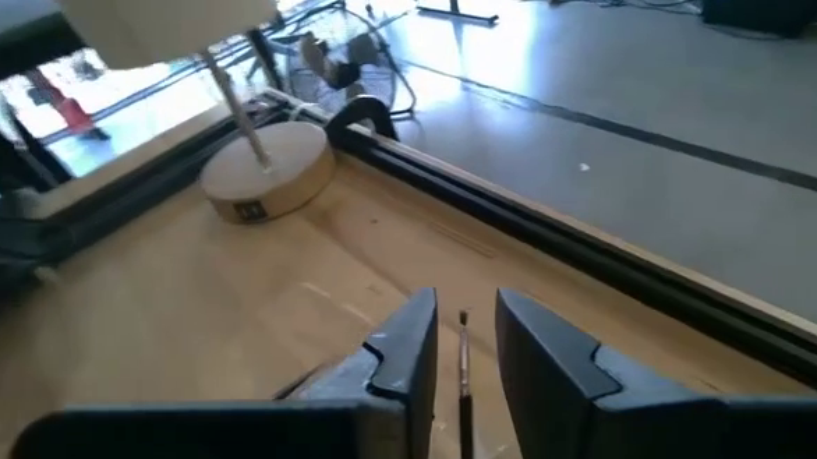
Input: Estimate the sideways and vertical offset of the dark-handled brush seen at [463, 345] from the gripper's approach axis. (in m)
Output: Move the gripper 0.012m right and 0.126m down.
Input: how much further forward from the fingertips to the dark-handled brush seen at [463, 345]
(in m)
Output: 0.163m or so.
